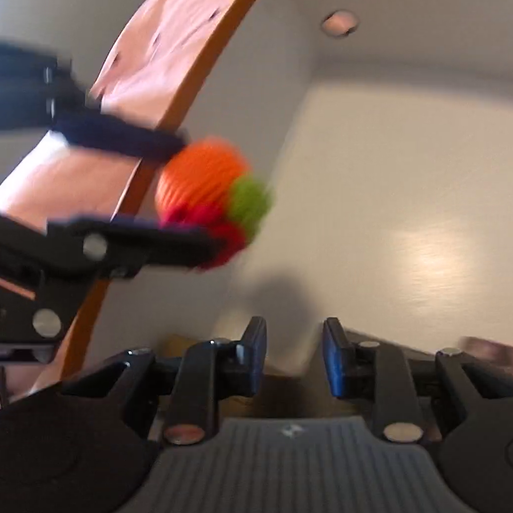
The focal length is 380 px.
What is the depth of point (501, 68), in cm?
22.9
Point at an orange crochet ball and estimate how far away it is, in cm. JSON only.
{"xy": [202, 173], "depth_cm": 14.7}
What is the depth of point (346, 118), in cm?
28.0
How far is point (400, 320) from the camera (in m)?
0.22
